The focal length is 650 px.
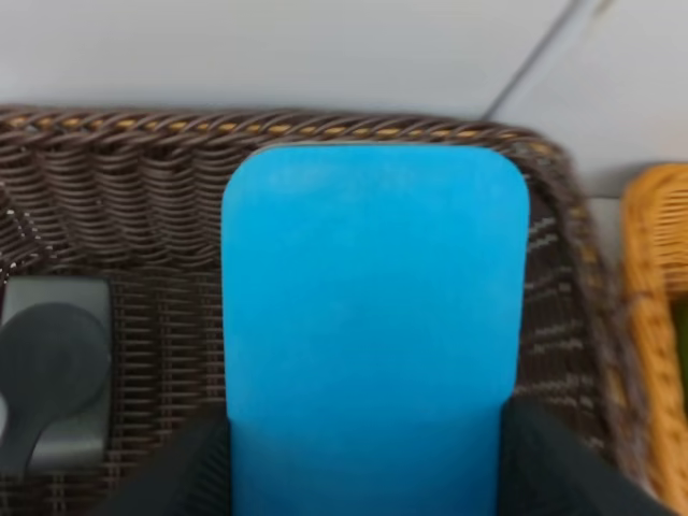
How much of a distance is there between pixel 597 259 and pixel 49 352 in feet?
0.796

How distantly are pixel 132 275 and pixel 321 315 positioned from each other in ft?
0.806

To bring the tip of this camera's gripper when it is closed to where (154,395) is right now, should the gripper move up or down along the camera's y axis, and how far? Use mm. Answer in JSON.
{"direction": "down", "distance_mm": 34}

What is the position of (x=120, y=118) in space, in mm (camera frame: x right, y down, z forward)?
(-92, -57, 263)

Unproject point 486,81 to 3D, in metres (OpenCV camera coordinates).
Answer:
(0.057, -0.075, 0.273)

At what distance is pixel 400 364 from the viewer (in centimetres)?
10.9

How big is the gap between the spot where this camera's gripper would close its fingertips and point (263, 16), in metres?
0.164

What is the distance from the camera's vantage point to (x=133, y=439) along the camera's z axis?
1.000 ft

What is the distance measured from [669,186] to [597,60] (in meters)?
0.097

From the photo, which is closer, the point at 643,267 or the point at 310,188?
the point at 310,188

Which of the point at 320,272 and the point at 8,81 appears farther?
the point at 8,81

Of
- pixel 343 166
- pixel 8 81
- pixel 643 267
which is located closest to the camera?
pixel 343 166

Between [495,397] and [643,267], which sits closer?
[495,397]

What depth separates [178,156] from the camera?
27.3 cm

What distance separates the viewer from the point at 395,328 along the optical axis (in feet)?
0.351

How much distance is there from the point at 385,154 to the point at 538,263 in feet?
0.710

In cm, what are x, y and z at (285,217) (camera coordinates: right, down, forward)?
(-1.0, -0.7, 10.1)

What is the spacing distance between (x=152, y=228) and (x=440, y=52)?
15.7 centimetres

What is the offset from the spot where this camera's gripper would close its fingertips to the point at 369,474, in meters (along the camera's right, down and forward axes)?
(0.000, 0.007, -0.010)

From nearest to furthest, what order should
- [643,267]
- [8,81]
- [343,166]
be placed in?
[343,166]
[8,81]
[643,267]

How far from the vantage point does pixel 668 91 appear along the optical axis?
286 millimetres

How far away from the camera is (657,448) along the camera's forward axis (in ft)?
0.949

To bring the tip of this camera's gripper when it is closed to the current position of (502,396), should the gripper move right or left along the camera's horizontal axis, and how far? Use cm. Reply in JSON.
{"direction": "right", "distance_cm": 2.3}

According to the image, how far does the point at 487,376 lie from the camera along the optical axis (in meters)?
0.111

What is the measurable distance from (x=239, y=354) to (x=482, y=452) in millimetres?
45

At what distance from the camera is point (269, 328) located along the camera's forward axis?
10.6 centimetres

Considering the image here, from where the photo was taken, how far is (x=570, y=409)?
10.85 inches
